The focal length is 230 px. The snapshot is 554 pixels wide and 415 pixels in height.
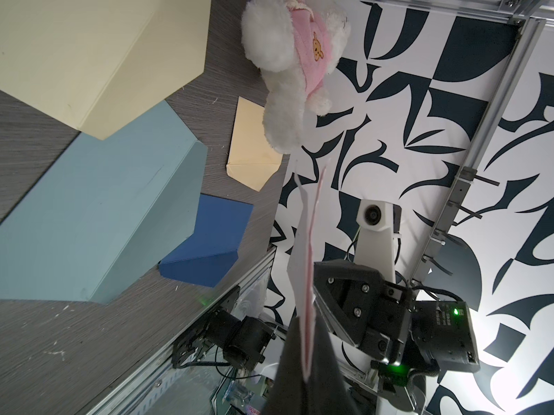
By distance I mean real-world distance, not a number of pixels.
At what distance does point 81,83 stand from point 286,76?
0.799 ft

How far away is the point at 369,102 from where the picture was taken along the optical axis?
602mm

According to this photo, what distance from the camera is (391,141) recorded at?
0.596 meters

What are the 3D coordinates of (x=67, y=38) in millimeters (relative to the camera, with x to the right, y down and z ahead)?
(-156, -119, 189)

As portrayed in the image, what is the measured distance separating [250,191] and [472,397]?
853 mm

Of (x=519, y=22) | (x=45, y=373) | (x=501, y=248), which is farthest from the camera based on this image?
(x=501, y=248)

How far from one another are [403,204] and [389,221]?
0.453 m

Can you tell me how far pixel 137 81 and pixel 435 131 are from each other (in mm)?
625

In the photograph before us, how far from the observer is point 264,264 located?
77.9 centimetres

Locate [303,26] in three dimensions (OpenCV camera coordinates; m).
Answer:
(0.042, -0.258, 0.341)

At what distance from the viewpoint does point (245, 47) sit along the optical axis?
0.904ft

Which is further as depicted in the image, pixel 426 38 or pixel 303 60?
pixel 426 38

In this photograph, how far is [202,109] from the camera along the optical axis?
0.326 meters

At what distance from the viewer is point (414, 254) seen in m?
0.626

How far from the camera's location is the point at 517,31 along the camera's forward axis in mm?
435

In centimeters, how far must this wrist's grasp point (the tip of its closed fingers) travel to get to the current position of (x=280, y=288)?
81.0

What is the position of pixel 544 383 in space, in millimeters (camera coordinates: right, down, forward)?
(707, 439, 547)

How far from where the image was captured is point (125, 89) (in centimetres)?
22.8

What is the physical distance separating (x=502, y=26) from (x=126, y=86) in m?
0.730

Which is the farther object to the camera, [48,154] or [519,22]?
[519,22]

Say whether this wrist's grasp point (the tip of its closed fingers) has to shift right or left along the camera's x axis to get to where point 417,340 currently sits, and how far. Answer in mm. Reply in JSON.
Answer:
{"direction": "right", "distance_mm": 142}

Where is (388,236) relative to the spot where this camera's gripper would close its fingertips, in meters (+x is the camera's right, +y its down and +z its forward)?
(0.104, -0.020, 0.132)

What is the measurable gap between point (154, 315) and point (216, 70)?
14.28 inches

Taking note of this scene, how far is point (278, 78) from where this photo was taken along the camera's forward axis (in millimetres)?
353

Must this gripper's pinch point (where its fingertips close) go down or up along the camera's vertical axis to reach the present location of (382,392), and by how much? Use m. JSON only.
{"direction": "down", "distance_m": 0.167}

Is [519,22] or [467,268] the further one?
[467,268]

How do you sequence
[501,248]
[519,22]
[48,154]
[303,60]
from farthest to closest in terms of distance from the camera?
[501,248] → [519,22] → [303,60] → [48,154]
